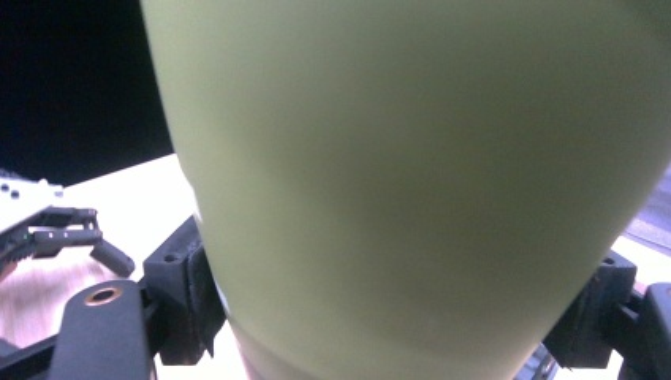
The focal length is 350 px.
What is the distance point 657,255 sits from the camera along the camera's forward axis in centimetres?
36.4

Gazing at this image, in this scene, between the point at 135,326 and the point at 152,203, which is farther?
the point at 152,203

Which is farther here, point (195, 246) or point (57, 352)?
point (195, 246)

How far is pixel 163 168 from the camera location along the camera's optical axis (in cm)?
49.2

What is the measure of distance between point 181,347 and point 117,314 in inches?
0.73

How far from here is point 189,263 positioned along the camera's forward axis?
0.068 meters

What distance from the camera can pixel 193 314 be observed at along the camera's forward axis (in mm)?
70

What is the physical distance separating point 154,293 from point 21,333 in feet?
1.051

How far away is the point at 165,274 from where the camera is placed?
0.065 m

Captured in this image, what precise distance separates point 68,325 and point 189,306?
0.020m

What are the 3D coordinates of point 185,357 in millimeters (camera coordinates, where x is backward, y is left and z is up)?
(-72, 31, -35)

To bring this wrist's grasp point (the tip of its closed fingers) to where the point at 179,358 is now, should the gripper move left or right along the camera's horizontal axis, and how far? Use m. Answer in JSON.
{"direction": "left", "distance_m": 0.041}

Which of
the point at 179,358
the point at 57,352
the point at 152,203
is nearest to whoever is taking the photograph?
the point at 57,352

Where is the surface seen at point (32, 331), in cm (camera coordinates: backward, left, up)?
(-28.1, 24.8, -11.7)

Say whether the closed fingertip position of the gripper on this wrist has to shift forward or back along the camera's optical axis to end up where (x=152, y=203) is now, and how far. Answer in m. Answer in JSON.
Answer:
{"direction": "forward", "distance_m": 0.314}

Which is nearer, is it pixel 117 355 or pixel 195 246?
pixel 117 355

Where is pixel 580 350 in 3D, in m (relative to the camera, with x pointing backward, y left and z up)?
(-0.072, -0.052, -0.034)

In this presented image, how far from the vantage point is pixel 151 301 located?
6.7 centimetres

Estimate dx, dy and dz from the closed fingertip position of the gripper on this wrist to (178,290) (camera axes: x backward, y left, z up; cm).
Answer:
(4.6, 3.9, -1.3)

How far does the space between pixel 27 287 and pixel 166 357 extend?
13.94 inches

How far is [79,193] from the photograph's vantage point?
0.440 meters

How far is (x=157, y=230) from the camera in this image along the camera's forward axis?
15.22 inches

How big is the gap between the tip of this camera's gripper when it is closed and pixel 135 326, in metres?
0.072

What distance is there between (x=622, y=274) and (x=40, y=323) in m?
0.387

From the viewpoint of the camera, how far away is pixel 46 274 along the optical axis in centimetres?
32.9

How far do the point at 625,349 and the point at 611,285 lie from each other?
0.042 feet

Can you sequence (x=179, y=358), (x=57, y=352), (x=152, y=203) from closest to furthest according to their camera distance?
1. (x=57, y=352)
2. (x=179, y=358)
3. (x=152, y=203)
